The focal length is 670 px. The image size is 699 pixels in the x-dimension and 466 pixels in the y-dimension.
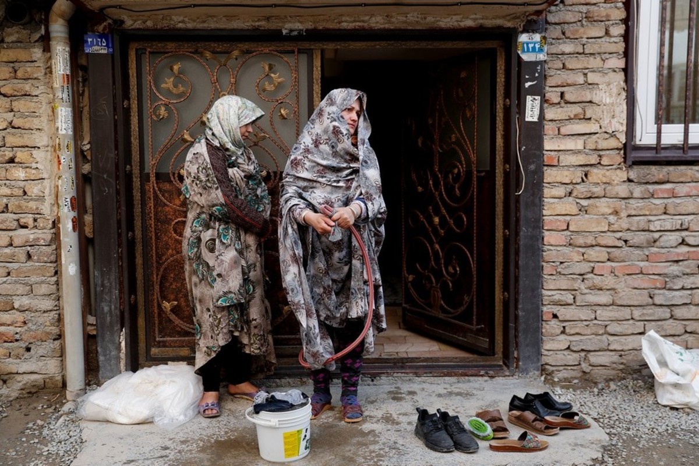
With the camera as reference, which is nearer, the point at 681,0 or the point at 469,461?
the point at 469,461

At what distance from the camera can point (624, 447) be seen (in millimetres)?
3732

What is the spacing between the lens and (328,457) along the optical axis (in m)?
3.56

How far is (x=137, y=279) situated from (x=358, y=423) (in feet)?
5.89

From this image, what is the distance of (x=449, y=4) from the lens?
4059 mm

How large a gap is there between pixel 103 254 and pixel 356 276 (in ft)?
5.75

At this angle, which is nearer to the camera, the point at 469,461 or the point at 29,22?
the point at 469,461

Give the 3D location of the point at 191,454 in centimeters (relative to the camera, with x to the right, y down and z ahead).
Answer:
(-85, 119, 362)

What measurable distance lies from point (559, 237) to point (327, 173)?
5.57 ft

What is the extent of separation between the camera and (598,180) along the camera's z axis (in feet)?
14.7

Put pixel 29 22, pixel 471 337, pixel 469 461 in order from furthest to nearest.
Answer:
pixel 471 337 → pixel 29 22 → pixel 469 461

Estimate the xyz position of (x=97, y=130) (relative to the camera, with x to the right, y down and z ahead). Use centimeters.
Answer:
(-163, -66, 434)

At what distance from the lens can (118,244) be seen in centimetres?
443

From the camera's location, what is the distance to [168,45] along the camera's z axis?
4.41m

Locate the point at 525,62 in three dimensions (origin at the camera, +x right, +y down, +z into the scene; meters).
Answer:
(1.15, -1.12, 4.41)

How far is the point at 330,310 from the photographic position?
3.91 metres

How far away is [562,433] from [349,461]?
1253 mm

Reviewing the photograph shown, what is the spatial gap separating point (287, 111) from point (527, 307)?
6.88ft

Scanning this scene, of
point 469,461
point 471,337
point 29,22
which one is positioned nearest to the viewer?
point 469,461

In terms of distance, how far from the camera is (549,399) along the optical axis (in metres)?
4.02

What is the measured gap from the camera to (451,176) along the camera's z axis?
509cm

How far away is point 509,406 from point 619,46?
95.9 inches

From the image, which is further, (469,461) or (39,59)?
(39,59)
